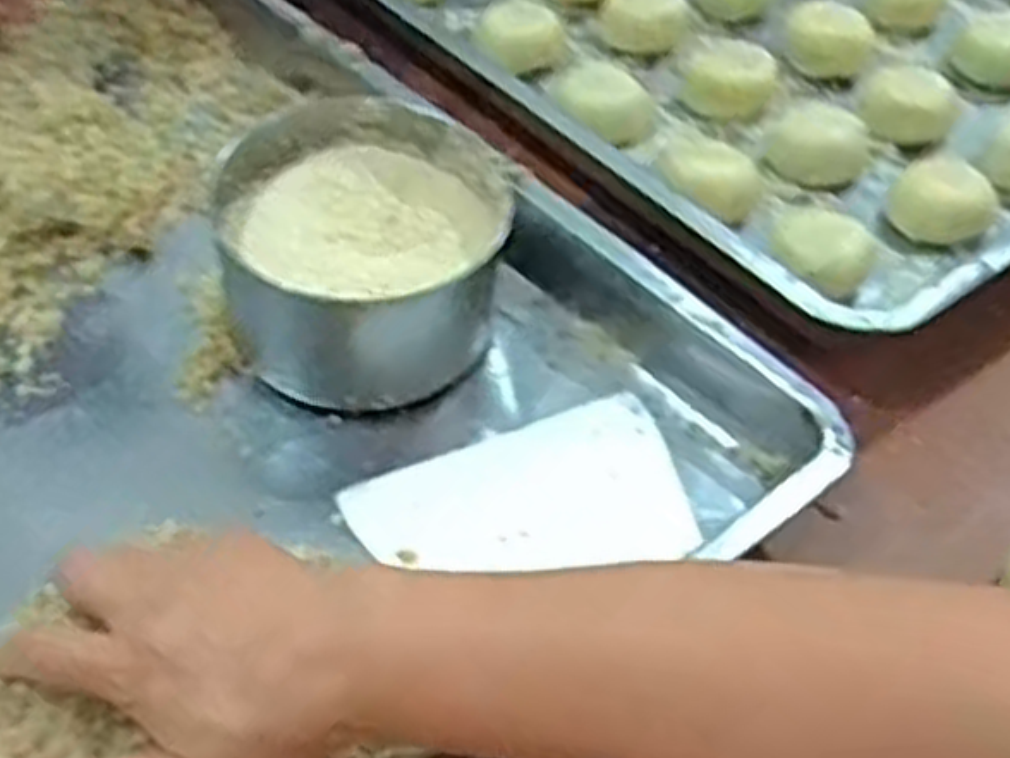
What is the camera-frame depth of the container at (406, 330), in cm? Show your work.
Edges: (358, 96), (358, 415)
Real size across the line of sight ≈ 15.9 cm
Size in pixels = 415 − 96 = 319 px
Focal length ≈ 1250 px
Distance = focal length × real size / size in pixels = 1250 × 15.9 / 319 = 62.3 cm
